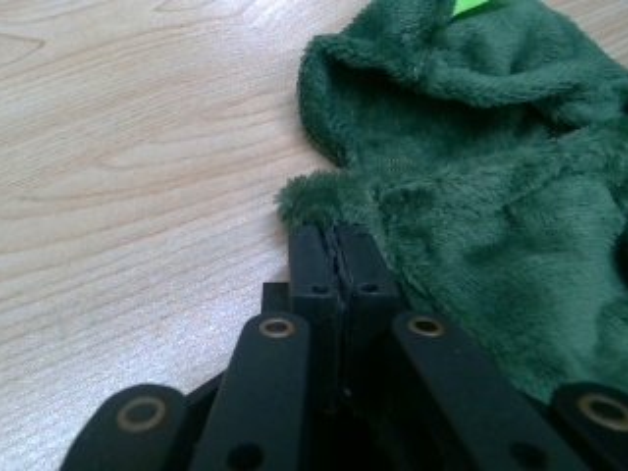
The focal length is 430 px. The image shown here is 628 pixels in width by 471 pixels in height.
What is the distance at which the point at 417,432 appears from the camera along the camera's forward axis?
6.7cm

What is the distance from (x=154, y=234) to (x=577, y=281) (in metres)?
0.099

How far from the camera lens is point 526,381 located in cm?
8.1

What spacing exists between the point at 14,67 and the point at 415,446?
0.146m

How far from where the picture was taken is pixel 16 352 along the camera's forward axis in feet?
0.307

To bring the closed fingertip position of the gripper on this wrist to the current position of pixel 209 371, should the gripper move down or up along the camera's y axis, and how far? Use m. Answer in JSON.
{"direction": "down", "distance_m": 0.025}

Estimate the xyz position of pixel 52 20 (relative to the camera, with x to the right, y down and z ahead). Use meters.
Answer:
(-0.084, -0.069, 0.130)

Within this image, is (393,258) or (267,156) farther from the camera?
(267,156)

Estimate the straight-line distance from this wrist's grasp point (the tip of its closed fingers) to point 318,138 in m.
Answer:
0.038

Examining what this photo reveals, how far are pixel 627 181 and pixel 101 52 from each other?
149 mm

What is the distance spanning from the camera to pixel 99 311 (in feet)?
0.329

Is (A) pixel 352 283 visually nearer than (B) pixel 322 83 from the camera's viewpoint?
Yes

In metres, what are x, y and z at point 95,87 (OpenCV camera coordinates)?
(-0.066, -0.045, 0.124)

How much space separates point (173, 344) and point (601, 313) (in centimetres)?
9.3

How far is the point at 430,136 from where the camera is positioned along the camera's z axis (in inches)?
4.56

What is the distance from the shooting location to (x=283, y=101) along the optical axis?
13.5cm

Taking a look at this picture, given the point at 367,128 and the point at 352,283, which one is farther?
the point at 367,128

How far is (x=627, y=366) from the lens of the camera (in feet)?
0.275

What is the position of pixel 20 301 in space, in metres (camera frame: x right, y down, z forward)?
(-0.071, 0.016, 0.098)

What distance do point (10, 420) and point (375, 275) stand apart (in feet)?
0.279

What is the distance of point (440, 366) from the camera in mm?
61

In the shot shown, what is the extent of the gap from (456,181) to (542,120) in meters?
0.043

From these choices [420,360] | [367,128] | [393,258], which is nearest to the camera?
[420,360]

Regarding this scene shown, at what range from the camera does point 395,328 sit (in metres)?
0.070

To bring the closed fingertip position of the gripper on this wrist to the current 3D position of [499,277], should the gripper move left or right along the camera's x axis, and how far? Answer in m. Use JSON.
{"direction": "right", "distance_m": 0.036}

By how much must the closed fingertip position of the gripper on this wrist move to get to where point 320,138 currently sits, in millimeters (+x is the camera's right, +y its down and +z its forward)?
(1, -36, 11)

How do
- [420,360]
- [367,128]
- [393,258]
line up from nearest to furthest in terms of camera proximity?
[420,360] < [393,258] < [367,128]
